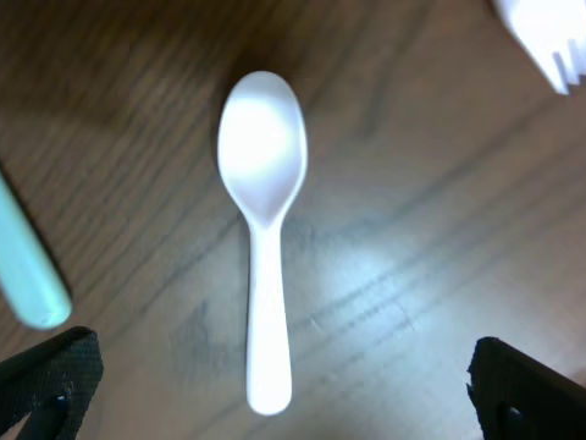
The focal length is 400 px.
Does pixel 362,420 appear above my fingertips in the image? No
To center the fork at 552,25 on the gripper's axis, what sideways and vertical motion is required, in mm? 97 right, 76 up
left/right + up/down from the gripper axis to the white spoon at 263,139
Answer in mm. 7 left, 37 up
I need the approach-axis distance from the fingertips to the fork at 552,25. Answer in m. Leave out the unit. 0.087
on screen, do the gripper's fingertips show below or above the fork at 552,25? Below
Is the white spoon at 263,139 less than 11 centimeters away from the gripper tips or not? Yes
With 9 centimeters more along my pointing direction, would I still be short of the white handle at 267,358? No
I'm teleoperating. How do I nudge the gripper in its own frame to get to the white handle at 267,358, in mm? 7 left, 63 down, 67 forward
